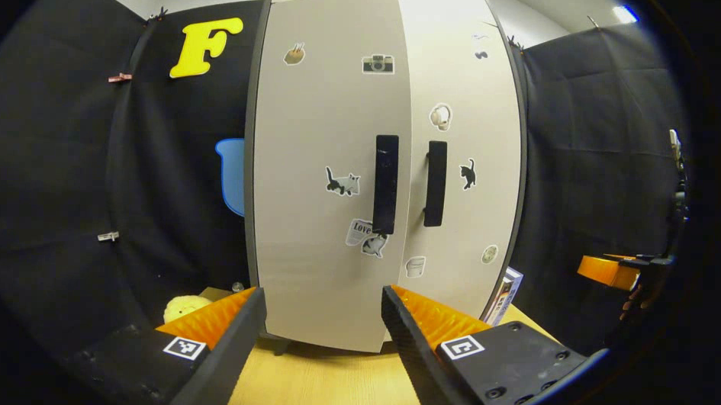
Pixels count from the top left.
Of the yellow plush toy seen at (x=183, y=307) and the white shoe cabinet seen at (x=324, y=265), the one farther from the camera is the yellow plush toy.
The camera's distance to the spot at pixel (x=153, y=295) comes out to 694 millimeters.
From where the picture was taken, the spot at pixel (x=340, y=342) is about 410 millimeters away.
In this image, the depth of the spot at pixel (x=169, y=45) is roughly 558 millimeters.
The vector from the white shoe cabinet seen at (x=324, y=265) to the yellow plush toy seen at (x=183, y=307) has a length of 452 millimeters.
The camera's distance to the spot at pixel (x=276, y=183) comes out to 371 millimeters.
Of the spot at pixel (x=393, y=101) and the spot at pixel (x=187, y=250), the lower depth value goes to the spot at pixel (x=393, y=101).
